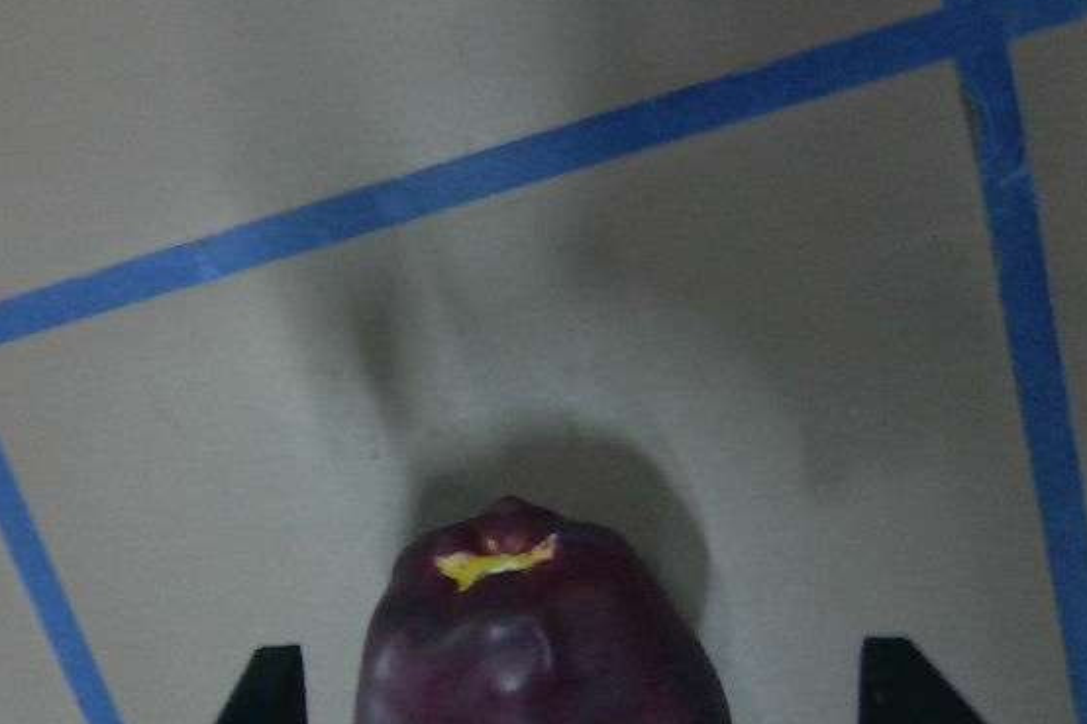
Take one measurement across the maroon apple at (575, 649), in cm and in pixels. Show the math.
Real size ~ 6.7 cm
Endpoints: (365, 649), (703, 649)
Size in the image = 703 - 365 = 338 px
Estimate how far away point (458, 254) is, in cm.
19.7
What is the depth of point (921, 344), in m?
0.194
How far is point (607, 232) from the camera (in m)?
0.193
